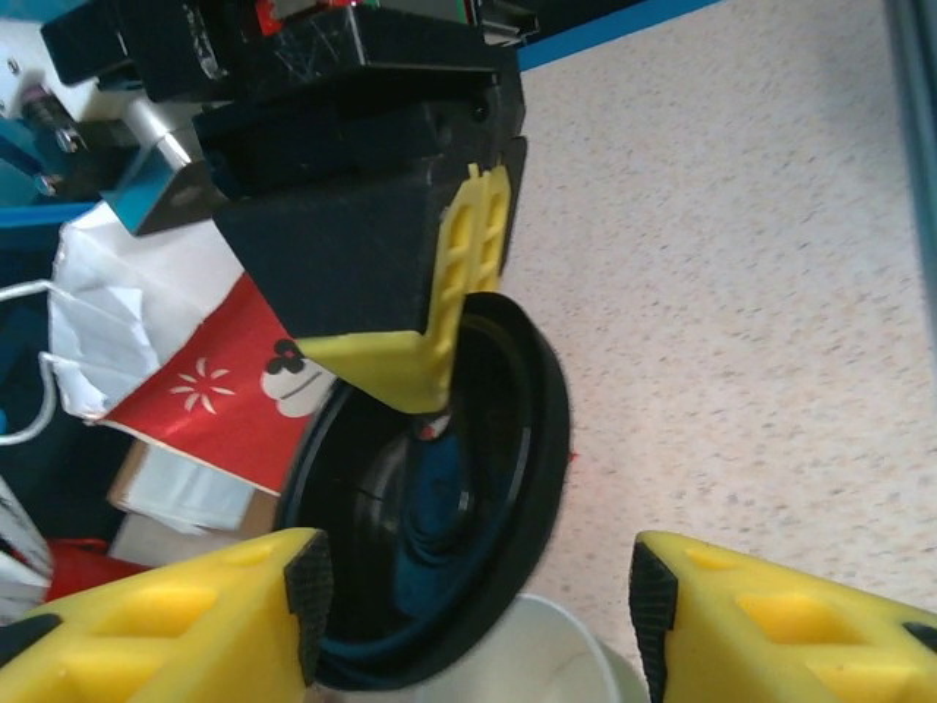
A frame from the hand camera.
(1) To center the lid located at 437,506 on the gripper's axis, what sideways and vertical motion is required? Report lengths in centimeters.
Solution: left by 0.9 and down by 2.1
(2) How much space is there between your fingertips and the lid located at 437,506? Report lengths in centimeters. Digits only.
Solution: 4.3
